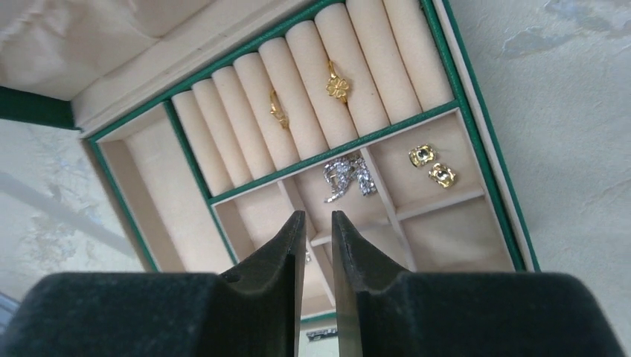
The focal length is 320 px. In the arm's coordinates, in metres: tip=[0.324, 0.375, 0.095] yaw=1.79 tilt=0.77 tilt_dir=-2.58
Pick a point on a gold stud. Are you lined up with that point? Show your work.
Gold stud: pixel (423, 155)
Going straight down, the gripper lands at: (338, 199)
Error right in the image ≈ 0.045 m
Error up in the image ≈ 0.027 m
Image right, in the arm's axes = (cos(yaw), sin(yaw)) = (cos(1.79), sin(1.79)) = (-0.217, 0.976)
Image up, in the arm's axes = (-sin(yaw), cos(yaw)) = (-0.976, -0.217)
Move = error right · image right + error up · image up = 0.045 · (-0.217, 0.976) + 0.027 · (-0.976, -0.217) = (-0.036, 0.038) m
Goal = tip + move = (0.324, 0.375) + (-0.036, 0.038) = (0.288, 0.413) m
Distance to move = √((-0.036)² + 0.038²) = 0.052 m
Lined up (within 0.02 m)? 0.052 ≥ 0.02, so no
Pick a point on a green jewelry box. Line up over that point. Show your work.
Green jewelry box: pixel (450, 230)
Going straight down, the gripper lands at: (338, 199)
Error right in the image ≈ 0.060 m
Error up in the image ≈ -0.011 m
Image right, in the arm's axes = (cos(yaw), sin(yaw)) = (cos(1.79), sin(1.79)) = (-0.217, 0.976)
Image up, in the arm's axes = (-sin(yaw), cos(yaw)) = (-0.976, -0.217)
Move = error right · image right + error up · image up = 0.060 · (-0.217, 0.976) + (-0.011) · (-0.976, -0.217) = (-0.002, 0.061) m
Goal = tip + move = (0.324, 0.375) + (-0.002, 0.061) = (0.322, 0.436) m
Distance to move = √((-0.002)² + 0.061²) = 0.061 m
Lined up already (within 0.02 m)? 0.061 ≥ 0.02, so no
